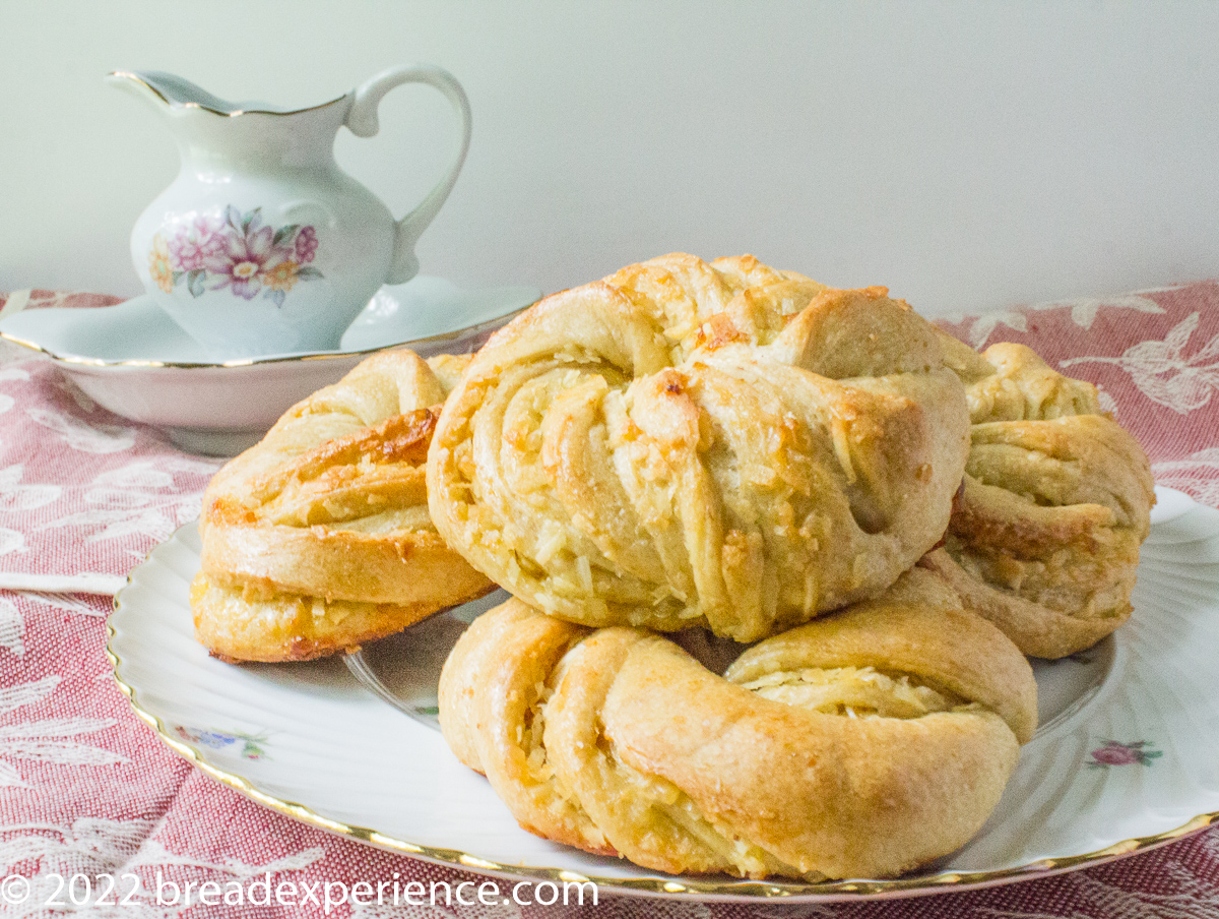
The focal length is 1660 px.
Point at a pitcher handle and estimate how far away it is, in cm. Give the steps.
Location: (441, 188)
Edges: (409, 68), (414, 273)
Apparent size = √((414 − 409)² + (273 − 68)²) = 205 px
True size ≈ 5.4 cm
Distance from the camera = focal length × true size / apparent size = 1660 × 5.4 / 205 = 43.7 cm
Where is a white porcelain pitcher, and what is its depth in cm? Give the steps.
Location: (275, 217)
Edges: (144, 285), (468, 111)
Apparent size = √((468 − 144)² + (285 − 111)²) = 368 px
True size ≈ 9.3 cm
Distance from the camera = focal length × true size / apparent size = 1660 × 9.3 / 368 = 42.0 cm
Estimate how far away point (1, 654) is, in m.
0.326
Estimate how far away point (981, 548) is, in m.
0.308
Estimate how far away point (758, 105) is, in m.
0.485
